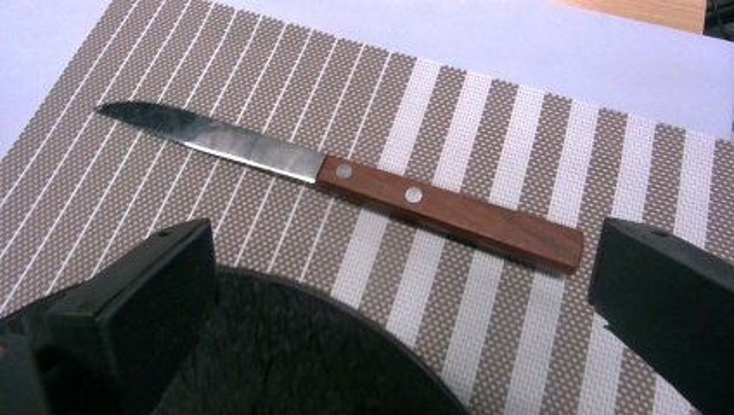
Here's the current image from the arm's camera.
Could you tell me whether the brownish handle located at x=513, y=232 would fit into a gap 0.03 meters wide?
Yes
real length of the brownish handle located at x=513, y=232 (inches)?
Roughly 3.7 inches
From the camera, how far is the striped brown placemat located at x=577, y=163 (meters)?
Roughly 0.147 meters
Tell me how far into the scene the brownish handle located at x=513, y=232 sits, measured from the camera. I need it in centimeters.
Roughly 13.0 centimeters
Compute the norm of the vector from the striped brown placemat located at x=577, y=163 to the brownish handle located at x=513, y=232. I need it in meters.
Roughly 0.045 meters
